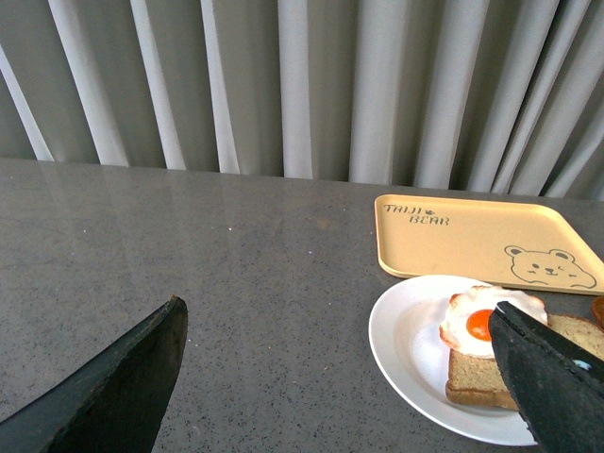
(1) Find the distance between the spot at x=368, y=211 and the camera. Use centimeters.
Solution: I'd estimate 64.7 centimeters.
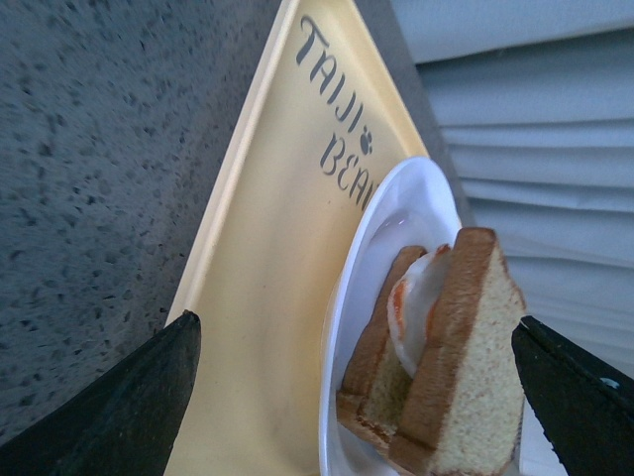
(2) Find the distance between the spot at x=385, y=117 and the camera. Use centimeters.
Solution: I'd estimate 25.9 centimeters.
